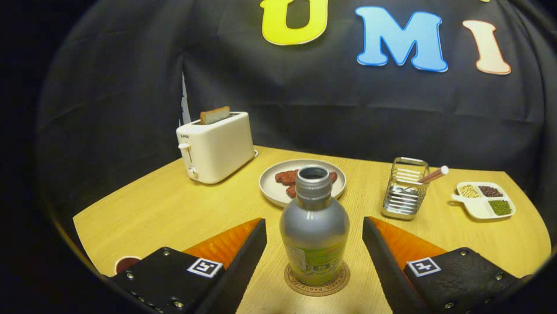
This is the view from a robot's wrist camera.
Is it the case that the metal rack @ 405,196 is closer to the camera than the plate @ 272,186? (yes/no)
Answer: Yes.
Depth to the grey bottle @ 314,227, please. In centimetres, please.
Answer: 12.8
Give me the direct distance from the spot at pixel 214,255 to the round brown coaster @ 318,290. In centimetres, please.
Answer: 17.2
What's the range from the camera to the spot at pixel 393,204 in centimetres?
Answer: 28.3
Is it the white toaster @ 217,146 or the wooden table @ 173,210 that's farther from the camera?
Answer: white toaster
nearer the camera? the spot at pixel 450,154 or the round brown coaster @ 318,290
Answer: round brown coaster @ 318,290
